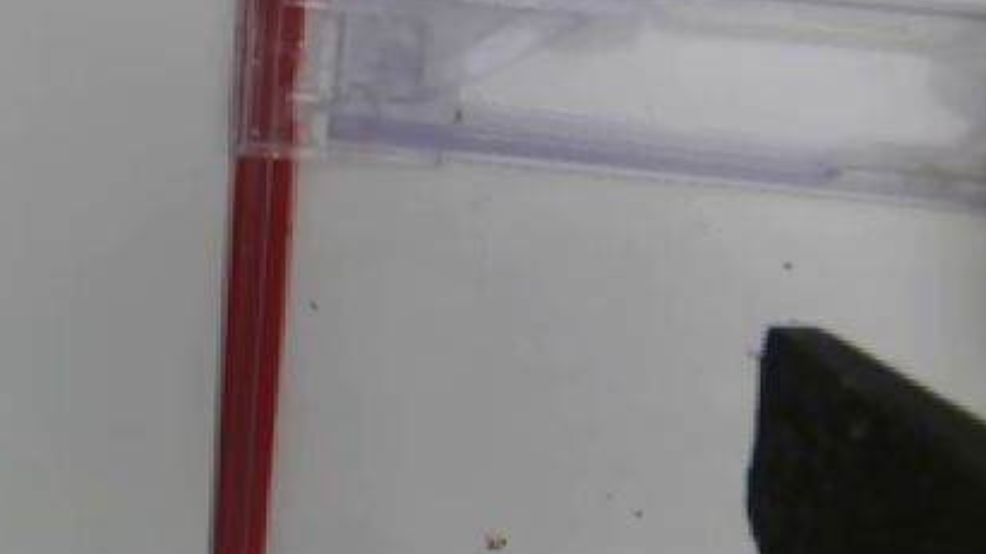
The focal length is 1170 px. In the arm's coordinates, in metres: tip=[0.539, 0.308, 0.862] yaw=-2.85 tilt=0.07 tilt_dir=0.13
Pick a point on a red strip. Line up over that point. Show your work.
Red strip: pixel (241, 423)
Going straight down, the gripper lands at: (358, 121)
Error right in the picture: about -0.022 m
Error up in the picture: about -0.063 m
Picture right, in the arm's axes = (cos(yaw), sin(yaw)) = (cos(-2.85), sin(-2.85)) = (-0.958, -0.287)
Picture up, in the arm's axes = (-sin(yaw), cos(yaw)) = (0.287, -0.958)
Move = error right * picture right + error up * picture up = -0.022 * (-0.958, -0.287) + (-0.063) * (0.287, -0.958) = (0.003, 0.067) m
Target = tip + move = (0.539, 0.308) + (0.003, 0.067) = (0.542, 0.375) m
Distance to move = sqrt(0.003^2 + 0.067^2) = 0.067 m
Already lined up (within 0.02 m)? 0.067 >= 0.02, so no
